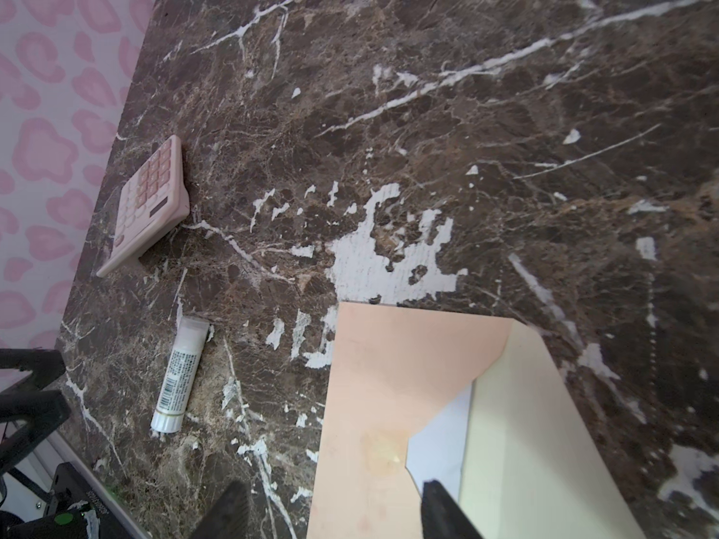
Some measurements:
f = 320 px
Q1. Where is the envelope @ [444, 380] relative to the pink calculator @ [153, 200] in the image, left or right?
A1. right

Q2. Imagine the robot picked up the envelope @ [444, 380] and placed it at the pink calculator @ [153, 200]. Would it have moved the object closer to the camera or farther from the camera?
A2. farther

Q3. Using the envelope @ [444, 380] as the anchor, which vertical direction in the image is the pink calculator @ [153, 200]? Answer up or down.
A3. up

